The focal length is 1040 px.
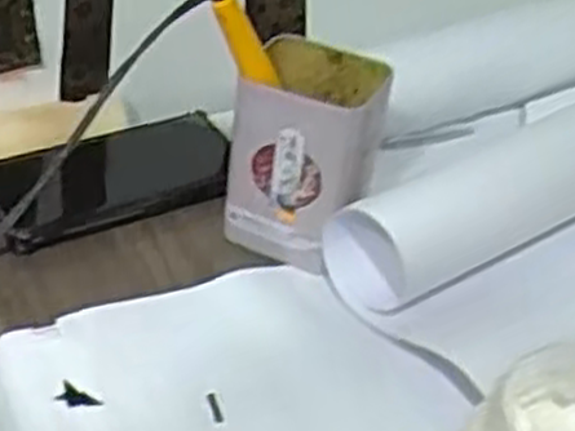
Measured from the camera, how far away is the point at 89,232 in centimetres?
61.1

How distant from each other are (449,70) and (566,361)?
1.288 feet

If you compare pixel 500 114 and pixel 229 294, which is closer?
pixel 229 294

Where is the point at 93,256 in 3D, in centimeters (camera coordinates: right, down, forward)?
(-11.5, 2.5, 61.1)

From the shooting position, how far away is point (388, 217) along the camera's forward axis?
1.864 ft

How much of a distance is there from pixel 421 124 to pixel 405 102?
0.065 feet

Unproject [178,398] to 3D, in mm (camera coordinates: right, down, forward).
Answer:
(-55, 92, 522)

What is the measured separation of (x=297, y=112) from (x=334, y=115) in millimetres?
20

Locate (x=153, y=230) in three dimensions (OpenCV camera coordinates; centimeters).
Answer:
(-8.2, 0.9, 62.8)

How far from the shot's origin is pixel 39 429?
512mm

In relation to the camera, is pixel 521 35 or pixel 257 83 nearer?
pixel 257 83

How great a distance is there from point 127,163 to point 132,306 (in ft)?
0.512

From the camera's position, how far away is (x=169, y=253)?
24.59 inches

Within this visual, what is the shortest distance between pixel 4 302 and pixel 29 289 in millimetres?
33

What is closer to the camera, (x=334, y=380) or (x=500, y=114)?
(x=334, y=380)

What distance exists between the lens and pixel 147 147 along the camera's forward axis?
0.696 m

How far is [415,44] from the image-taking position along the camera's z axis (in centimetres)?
70.0

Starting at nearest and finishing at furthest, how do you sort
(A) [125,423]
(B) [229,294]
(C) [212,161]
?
(A) [125,423] → (B) [229,294] → (C) [212,161]

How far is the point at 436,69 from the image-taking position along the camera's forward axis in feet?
2.324

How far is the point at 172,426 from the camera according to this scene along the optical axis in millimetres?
515

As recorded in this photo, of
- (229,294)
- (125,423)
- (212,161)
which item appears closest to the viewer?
(125,423)

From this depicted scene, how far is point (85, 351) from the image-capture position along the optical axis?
0.531 m
